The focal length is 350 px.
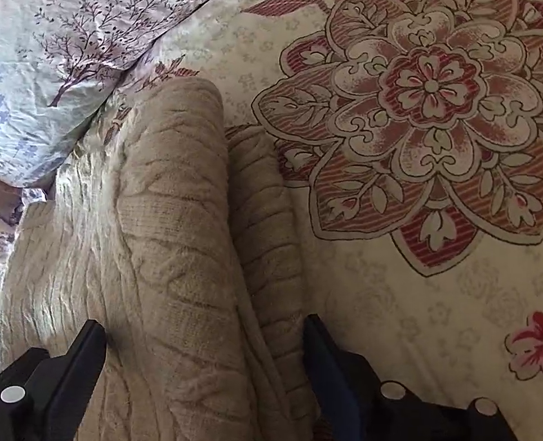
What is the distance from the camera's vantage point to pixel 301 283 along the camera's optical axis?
0.124 m

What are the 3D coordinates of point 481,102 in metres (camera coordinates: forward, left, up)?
(0.102, -0.076, 0.041)

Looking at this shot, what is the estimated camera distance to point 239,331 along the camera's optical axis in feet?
0.335

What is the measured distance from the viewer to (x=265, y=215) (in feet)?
0.434

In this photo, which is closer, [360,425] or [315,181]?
[360,425]

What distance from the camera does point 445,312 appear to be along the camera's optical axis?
0.318 feet

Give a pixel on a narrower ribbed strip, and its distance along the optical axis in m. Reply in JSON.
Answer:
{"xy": [270, 229], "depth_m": 0.130}

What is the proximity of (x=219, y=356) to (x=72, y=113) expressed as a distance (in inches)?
8.87

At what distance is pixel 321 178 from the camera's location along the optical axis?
0.132 meters

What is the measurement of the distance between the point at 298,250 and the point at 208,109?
0.210ft

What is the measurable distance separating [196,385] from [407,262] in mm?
76

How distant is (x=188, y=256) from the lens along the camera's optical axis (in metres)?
0.103

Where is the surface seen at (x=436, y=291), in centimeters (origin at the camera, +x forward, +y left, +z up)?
(10.1, -5.4, -2.1)

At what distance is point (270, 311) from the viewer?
119mm

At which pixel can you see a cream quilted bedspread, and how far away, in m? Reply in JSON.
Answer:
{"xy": [455, 308], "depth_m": 0.096}

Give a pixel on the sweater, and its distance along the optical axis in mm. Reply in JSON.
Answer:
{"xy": [168, 262], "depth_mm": 103}

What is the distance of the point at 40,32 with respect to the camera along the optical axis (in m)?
0.146

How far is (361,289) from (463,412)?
2.15 inches

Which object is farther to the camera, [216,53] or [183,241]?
[216,53]

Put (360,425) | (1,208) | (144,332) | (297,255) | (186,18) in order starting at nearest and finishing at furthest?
(360,425) < (144,332) < (297,255) < (186,18) < (1,208)
